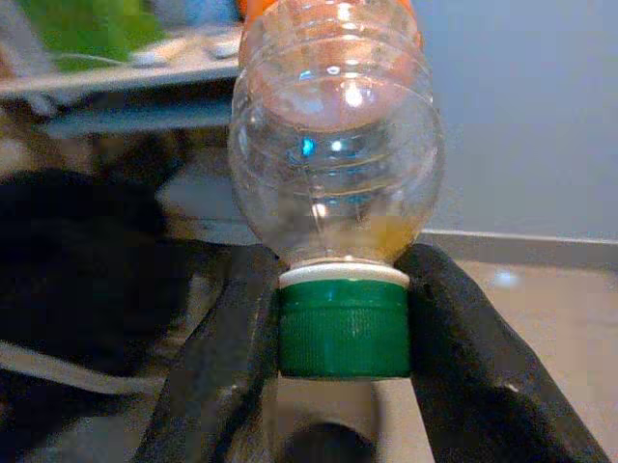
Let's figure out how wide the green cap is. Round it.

2 cm.

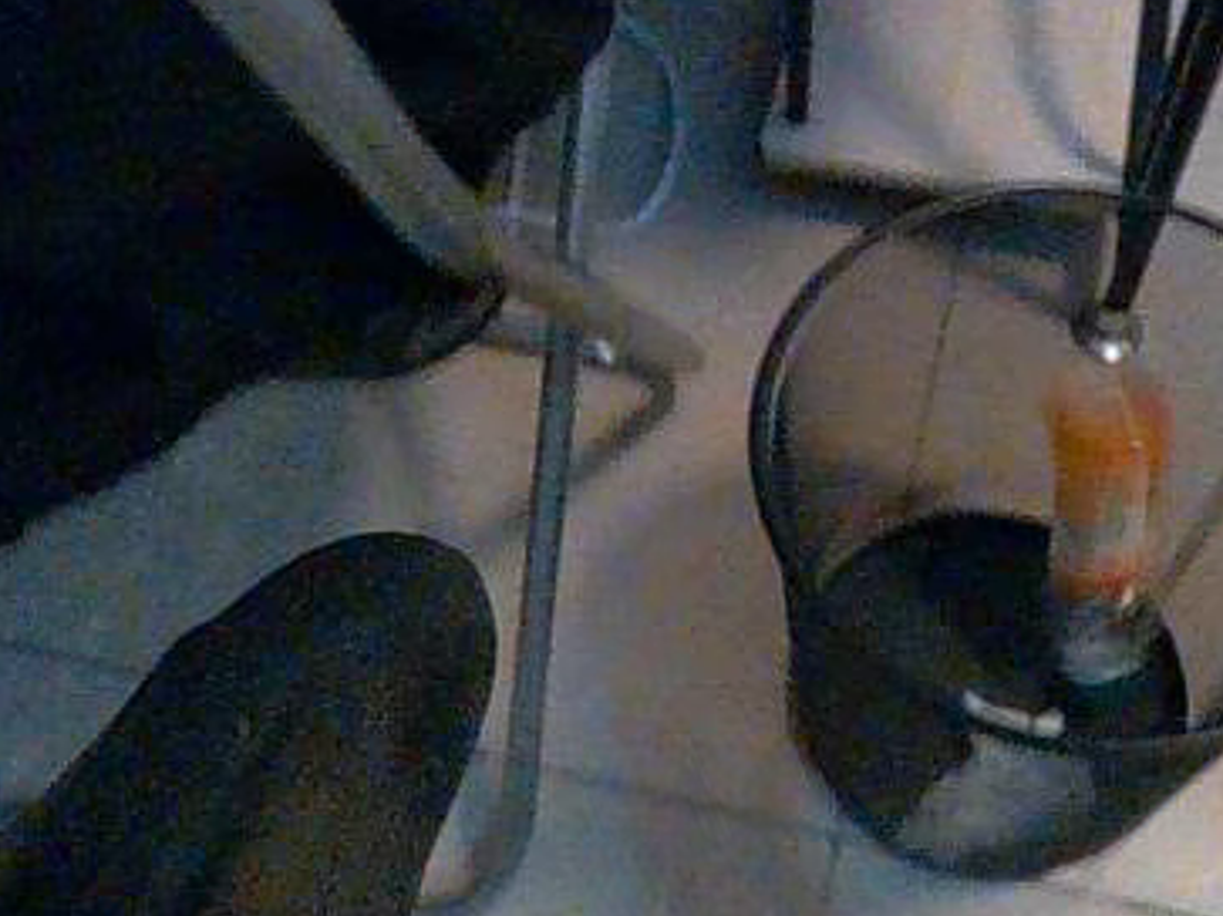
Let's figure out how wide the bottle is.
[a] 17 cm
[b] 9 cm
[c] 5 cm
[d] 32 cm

c

